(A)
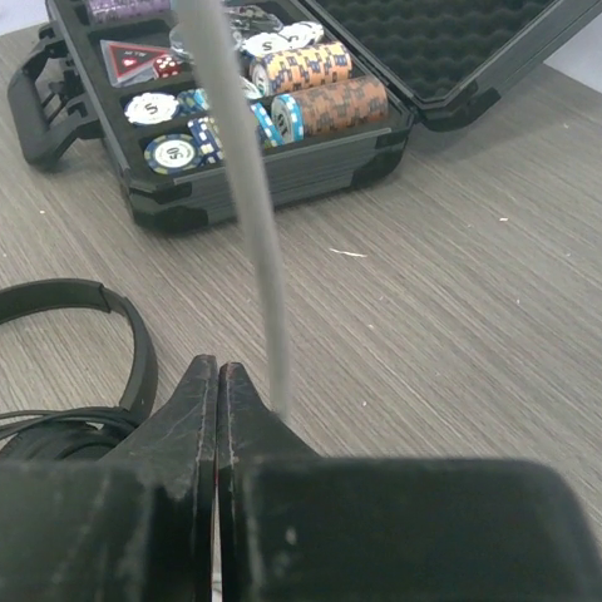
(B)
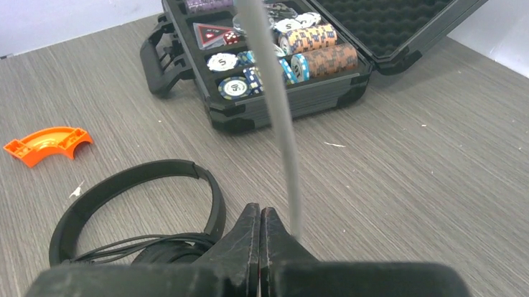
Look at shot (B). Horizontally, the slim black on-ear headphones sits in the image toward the left.
